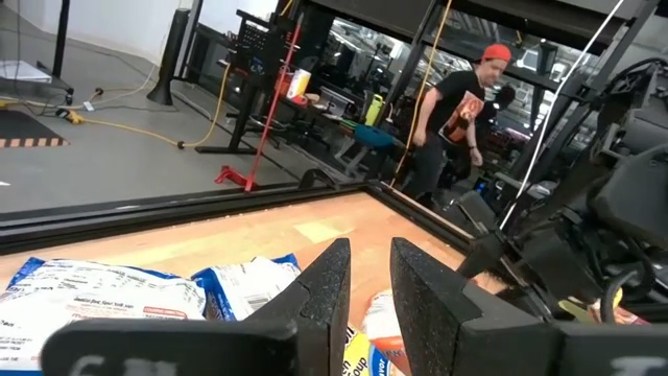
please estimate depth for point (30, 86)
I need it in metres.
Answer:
2.065 metres
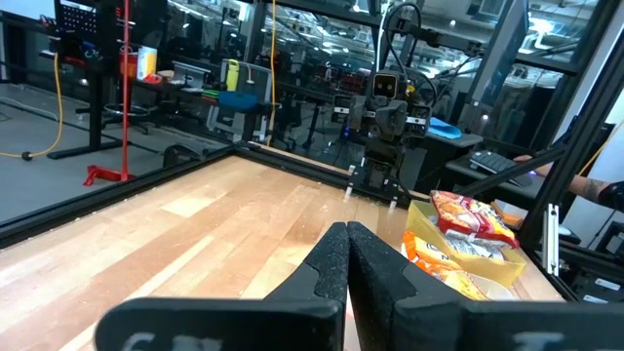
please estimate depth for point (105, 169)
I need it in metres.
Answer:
2.174 metres
